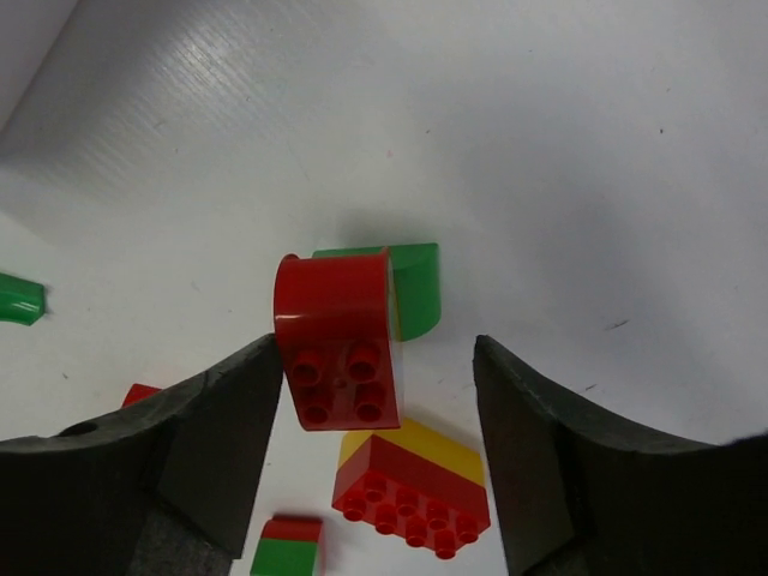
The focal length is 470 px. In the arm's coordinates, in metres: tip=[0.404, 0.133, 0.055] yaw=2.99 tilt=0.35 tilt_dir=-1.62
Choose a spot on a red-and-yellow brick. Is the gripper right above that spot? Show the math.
Red-and-yellow brick: pixel (415, 480)
Going straight down, the gripper lands at: (376, 344)
Offset right in the image ≈ 0.014 m
Offset up in the image ≈ -0.080 m
Image right, in the arm's axes = (cos(yaw), sin(yaw)) = (cos(2.99), sin(2.99)) = (-0.989, 0.151)
Image up, in the arm's axes = (-sin(yaw), cos(yaw)) = (-0.151, -0.989)
Move = offset right × image right + offset up × image up = 0.014 × (-0.989, 0.151) + (-0.080) × (-0.151, -0.989) = (-0.002, 0.081) m
New position = tip + move = (0.404, 0.133) + (-0.002, 0.081) = (0.402, 0.214) m
Length of the move = √((-0.002)² + 0.081²) = 0.081 m
Lined up (within 0.02 m)? 0.081 ≥ 0.02, so no
